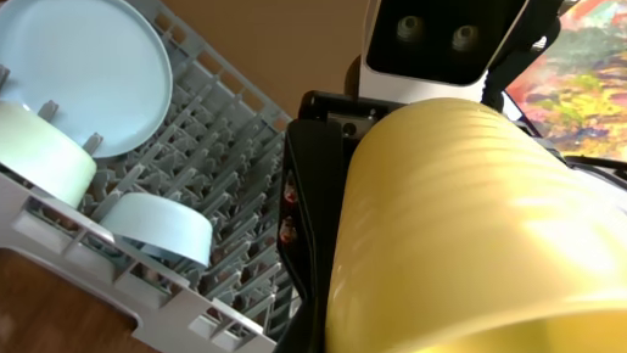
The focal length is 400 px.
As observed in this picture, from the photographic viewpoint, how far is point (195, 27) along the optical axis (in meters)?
0.729

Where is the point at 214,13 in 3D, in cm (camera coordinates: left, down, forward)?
(17.7, -29.3, 71.9)

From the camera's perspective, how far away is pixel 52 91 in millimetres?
445

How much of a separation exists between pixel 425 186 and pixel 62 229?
0.385m

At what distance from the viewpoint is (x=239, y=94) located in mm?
756

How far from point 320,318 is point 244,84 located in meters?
0.708

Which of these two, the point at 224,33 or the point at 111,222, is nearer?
the point at 111,222

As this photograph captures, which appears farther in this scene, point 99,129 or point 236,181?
point 236,181

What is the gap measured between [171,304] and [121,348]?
74 mm

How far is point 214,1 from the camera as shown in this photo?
2.330 feet

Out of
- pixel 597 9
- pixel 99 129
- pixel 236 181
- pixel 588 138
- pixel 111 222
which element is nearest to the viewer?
pixel 111 222

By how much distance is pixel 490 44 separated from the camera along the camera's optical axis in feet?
0.411

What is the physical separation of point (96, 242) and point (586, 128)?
2470mm

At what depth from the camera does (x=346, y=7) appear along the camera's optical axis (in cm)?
71.8

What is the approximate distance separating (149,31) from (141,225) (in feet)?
0.684

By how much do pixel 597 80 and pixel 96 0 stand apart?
7.814 feet

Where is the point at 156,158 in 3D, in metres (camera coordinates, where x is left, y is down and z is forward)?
(0.226, -0.025, 0.581)

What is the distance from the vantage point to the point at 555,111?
2.098 metres

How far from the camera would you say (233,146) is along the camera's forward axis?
71.7 cm

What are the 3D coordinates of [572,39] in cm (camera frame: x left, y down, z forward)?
(-133.7, -70.7, 195.5)

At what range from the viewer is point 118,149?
465mm

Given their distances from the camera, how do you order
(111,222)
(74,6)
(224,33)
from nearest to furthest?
(111,222) → (74,6) → (224,33)

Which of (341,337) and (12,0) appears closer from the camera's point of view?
(341,337)
